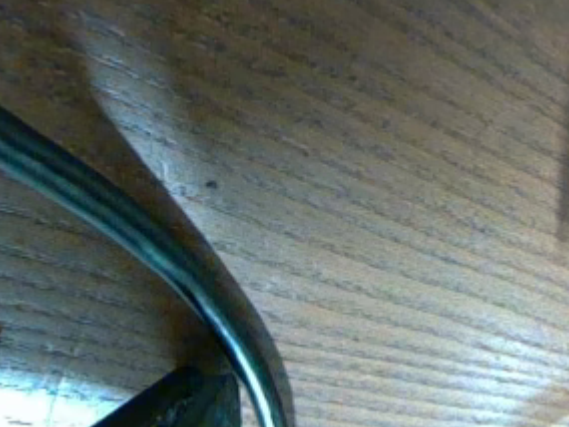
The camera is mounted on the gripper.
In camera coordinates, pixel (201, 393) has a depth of 10 centimetres.
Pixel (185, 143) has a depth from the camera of 8 centimetres.
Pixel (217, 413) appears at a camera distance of 10 centimetres.
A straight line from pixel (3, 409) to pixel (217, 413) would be 3 centimetres long.
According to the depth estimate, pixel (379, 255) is 10 centimetres from the camera.
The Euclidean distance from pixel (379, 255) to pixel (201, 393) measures 3 centimetres.
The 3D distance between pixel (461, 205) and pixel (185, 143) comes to 4 centimetres.
